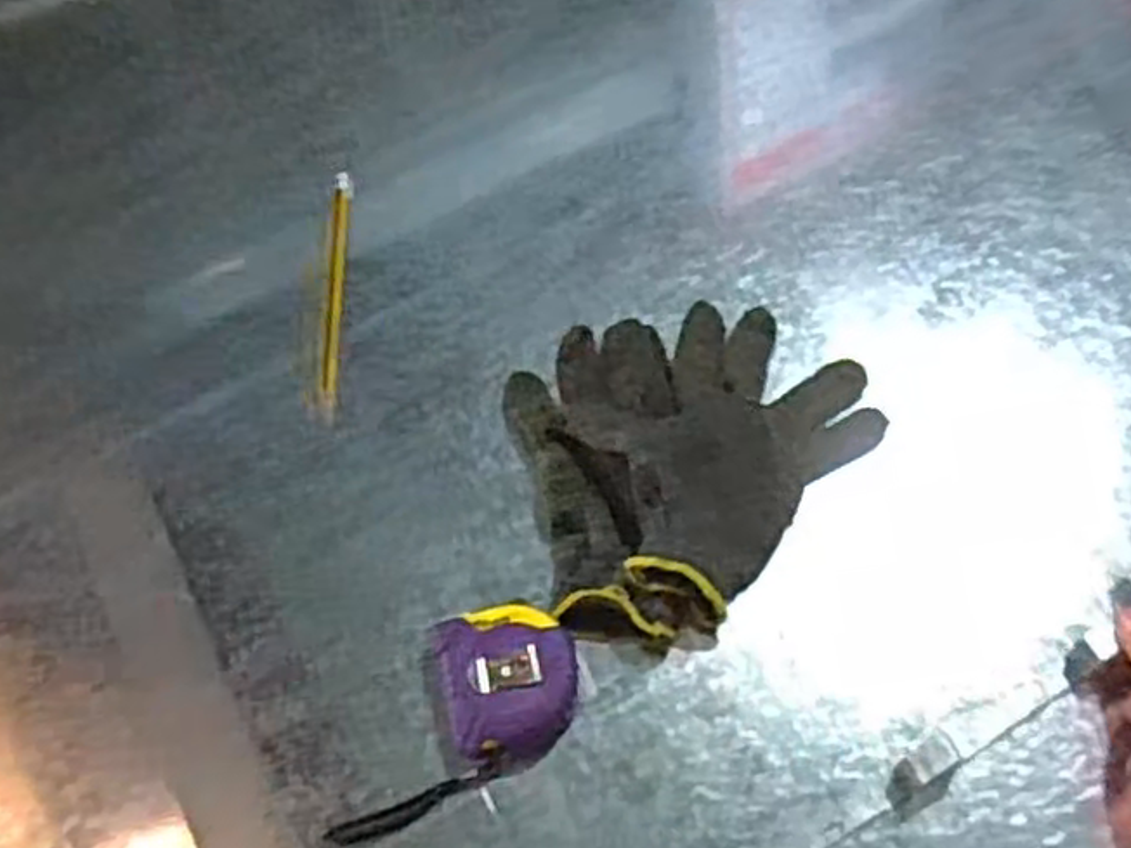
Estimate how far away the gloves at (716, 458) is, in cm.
64.9
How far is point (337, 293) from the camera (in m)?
0.720
